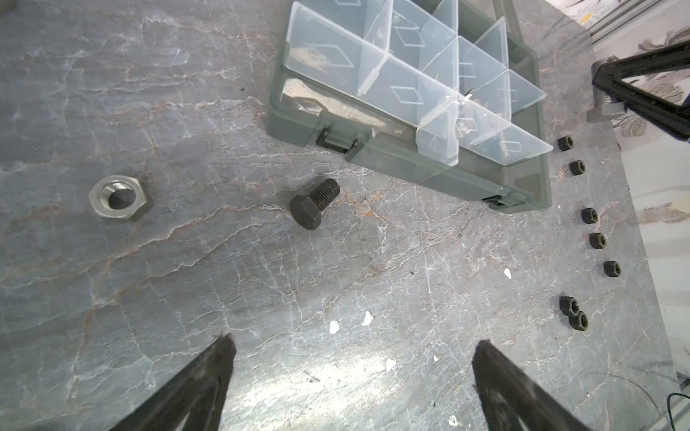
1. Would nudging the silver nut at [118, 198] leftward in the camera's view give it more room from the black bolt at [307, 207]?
yes
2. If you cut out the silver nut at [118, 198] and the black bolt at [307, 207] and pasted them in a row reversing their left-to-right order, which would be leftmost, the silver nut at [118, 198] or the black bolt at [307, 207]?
the black bolt
